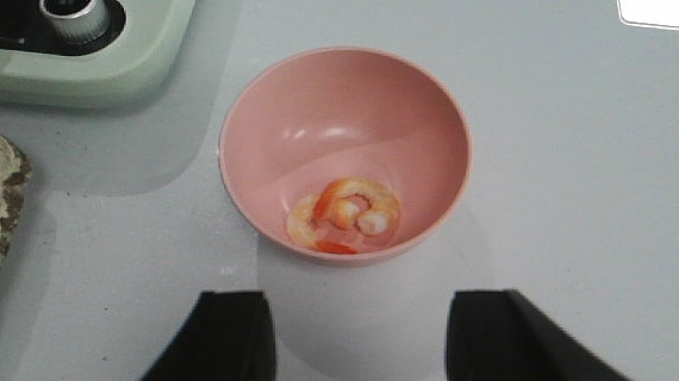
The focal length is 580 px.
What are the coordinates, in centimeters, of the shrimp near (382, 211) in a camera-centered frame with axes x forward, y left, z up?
(33.4, -2.1, -2.0)
